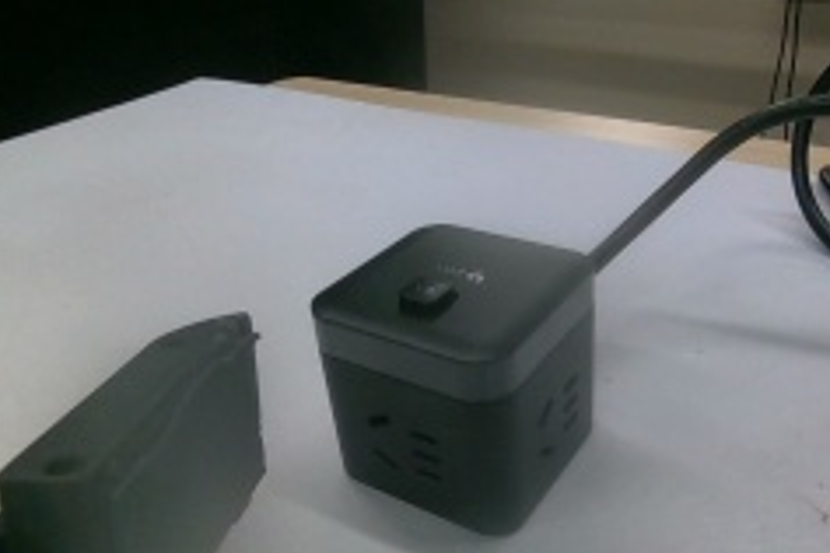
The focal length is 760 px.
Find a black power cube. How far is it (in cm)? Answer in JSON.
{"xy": [453, 323], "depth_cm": 18.1}
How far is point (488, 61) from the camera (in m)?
1.717
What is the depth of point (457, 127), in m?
0.486
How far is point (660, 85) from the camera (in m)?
1.523
